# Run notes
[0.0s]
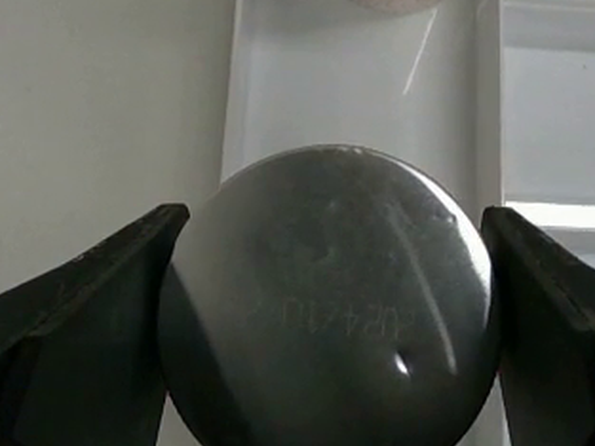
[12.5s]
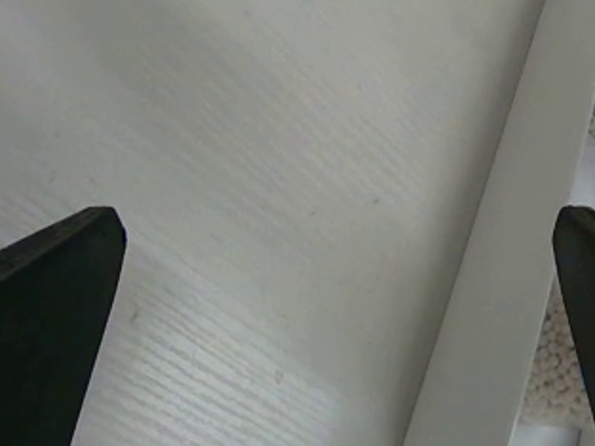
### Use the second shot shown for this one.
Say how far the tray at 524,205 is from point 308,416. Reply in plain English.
Roughly 4.2 inches.

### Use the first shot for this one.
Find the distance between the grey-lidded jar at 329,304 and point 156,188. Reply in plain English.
My estimate is 7.1 inches.

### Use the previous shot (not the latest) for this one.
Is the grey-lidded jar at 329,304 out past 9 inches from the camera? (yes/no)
No.

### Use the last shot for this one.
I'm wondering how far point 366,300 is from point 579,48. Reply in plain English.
About 5.6 inches.

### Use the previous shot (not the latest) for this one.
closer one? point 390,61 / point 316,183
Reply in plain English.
It looks like point 316,183 is nearer.

